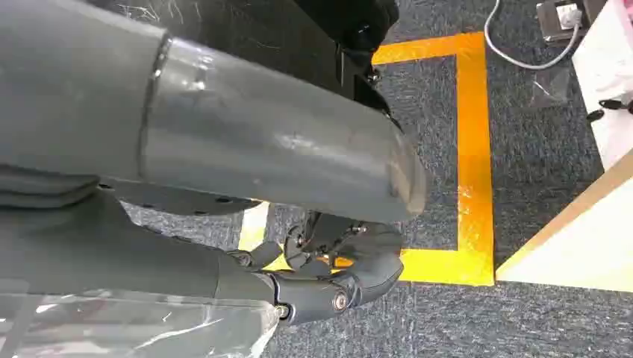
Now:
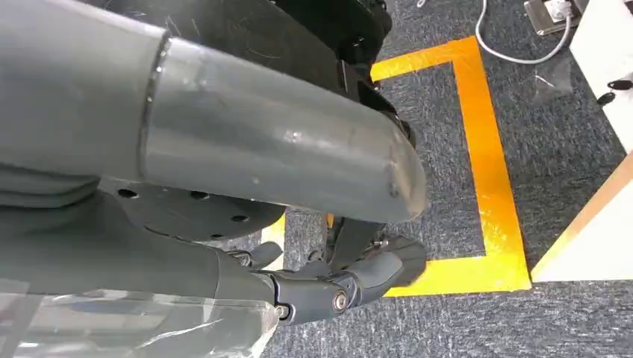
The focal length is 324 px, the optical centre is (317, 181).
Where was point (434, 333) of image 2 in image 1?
[398, 315]
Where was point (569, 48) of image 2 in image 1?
[572, 58]
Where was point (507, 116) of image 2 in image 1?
[500, 118]
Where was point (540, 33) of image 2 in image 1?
[547, 38]
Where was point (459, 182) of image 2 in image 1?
[444, 177]
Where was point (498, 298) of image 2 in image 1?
[462, 291]
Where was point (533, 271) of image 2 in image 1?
[498, 269]
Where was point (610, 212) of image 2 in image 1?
[572, 232]
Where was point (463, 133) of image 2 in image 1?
[456, 129]
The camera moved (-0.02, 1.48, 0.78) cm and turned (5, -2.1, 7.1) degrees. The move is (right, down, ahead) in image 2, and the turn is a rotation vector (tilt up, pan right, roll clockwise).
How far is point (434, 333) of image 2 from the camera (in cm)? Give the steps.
Same point in image 1: (398, 315)
Lens distortion: small
With the camera's turn undone = (398, 315) rotated by (-5, 2.1, -7.1) degrees = (433, 339)
Disparity in y = 339 - 333 = 6 px, too small to triangulate
Depth by eye: about 61.3 cm
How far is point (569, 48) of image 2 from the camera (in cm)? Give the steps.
Same point in image 1: (572, 58)
Lens distortion: small
With the camera's turn undone = (572, 58) rotated by (-5, 2.1, -7.1) degrees = (567, 56)
Disparity in y = 56 - 48 = 8 px, too small to triangulate
Depth by eye: about 75.2 cm
